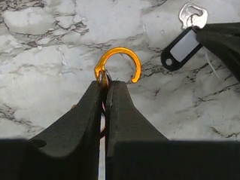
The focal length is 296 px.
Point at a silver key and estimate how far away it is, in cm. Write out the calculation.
Pixel: (192, 14)
Endpoints: (192, 3), (193, 25)
Apparent span = sqrt((193 - 192)^2 + (25 - 3)^2) = 22 px
Actual span: about 2.1 cm
Depth = focal length * actual span / apparent span = 296 * 2.1 / 22 = 28.3 cm
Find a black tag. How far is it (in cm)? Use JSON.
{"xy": [182, 47], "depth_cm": 26.1}
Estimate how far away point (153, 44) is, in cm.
25.9
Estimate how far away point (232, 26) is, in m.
0.224
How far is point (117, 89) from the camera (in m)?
0.127
